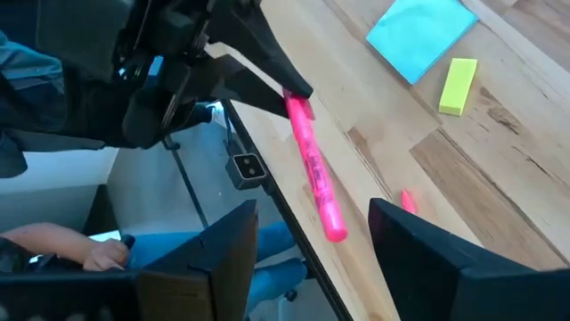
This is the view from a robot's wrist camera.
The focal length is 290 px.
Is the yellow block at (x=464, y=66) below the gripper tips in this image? No.
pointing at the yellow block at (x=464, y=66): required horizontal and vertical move 5.7 inches right, then 1.8 inches up.
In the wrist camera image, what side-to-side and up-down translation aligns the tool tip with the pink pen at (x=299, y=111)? 0.2 inches left, then 1.0 inches up.
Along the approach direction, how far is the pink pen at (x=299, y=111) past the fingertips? Approximately 2.6 inches.
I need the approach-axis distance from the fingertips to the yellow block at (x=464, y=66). Approximately 7.0 inches.
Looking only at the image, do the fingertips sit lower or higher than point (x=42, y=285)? Higher.
